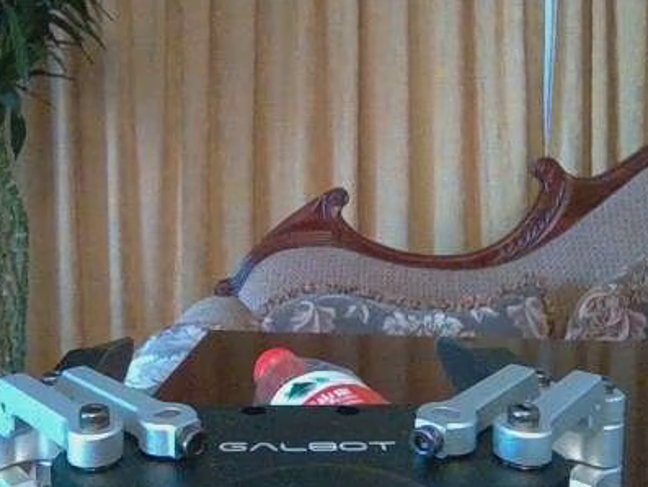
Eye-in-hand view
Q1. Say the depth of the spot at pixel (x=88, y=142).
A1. 230 cm

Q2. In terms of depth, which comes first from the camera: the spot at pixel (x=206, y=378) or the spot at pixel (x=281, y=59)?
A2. the spot at pixel (x=206, y=378)

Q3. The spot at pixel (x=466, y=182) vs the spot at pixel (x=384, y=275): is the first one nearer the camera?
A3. no

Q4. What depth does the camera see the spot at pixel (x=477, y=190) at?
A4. 228 cm

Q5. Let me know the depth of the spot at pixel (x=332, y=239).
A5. 177 cm

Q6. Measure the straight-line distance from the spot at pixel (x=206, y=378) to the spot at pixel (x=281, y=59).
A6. 189 cm

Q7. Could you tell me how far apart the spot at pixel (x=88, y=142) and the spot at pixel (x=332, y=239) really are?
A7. 110 cm

